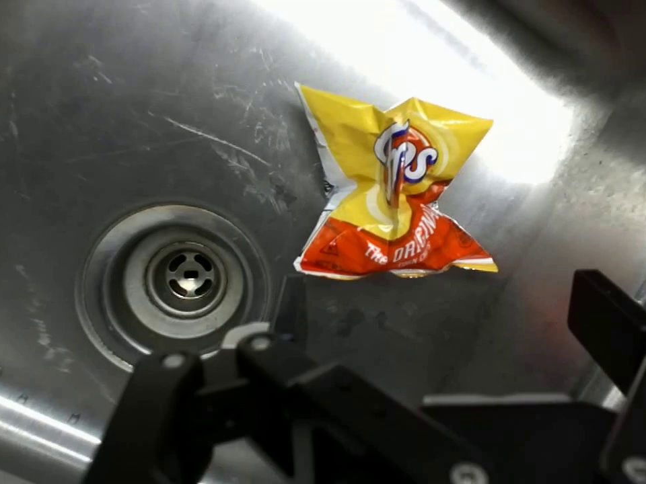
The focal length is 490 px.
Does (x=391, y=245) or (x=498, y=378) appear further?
(x=498, y=378)

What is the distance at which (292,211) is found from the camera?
0.309 metres

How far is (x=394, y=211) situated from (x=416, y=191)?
0.019 meters

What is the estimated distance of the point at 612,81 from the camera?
287 mm

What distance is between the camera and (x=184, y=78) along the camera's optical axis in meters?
0.289

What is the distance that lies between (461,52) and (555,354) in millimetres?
188

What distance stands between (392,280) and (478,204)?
7.4cm

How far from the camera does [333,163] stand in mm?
288

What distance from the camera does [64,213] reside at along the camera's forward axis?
296mm

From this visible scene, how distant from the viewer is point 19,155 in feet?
0.944

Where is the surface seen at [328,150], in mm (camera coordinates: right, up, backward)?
(4, 53, -286)

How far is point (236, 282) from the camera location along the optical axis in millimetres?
319

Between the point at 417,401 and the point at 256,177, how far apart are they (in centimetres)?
18.5

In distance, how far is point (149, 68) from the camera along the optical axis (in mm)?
287

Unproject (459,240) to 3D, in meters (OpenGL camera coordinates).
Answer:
(0.078, 0.001, -0.276)

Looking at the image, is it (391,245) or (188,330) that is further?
(188,330)

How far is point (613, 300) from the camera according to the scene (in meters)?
0.132

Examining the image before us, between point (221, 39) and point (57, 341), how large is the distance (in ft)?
0.677

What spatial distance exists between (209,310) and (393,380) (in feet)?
0.433

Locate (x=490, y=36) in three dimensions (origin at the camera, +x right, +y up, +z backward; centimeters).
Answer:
(10.1, 12.5, -29.5)

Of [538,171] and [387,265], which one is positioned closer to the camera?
[387,265]
